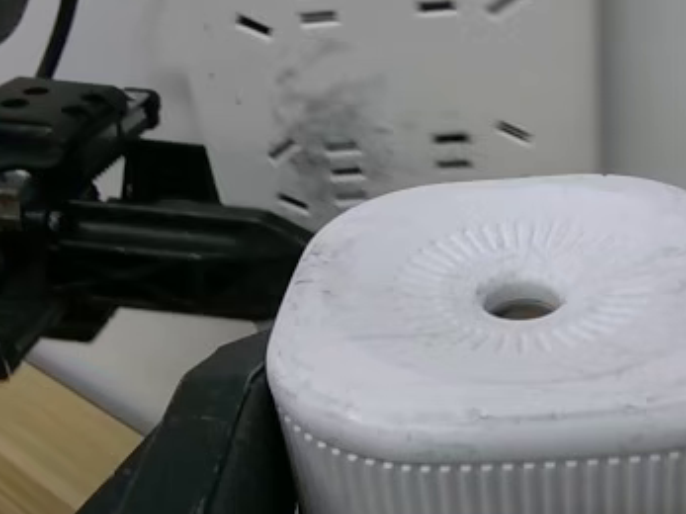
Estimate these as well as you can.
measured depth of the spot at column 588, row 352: 7.4 cm
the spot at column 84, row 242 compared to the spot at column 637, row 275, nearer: the spot at column 637, row 275
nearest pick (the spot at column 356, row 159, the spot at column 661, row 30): the spot at column 661, row 30
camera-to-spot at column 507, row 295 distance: 9.3 cm
